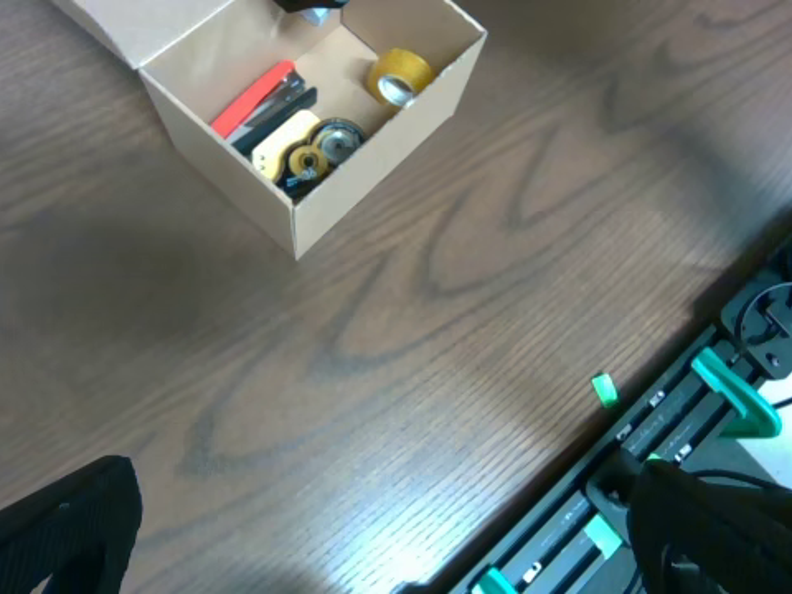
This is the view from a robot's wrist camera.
Compute the lateral displacement of the yellow tape roll near x=400, y=75 from the center of the fingertips. In metres, please.
Answer:
0.015 m right
wrist camera: gripper needs up or down to point at the yellow tape roll near x=400, y=75?
Answer:
up
How far is the yellow tape roll near x=400, y=75 beyond where the jaws currently end, along the gripper axis, in metres?
Answer:
0.374 m
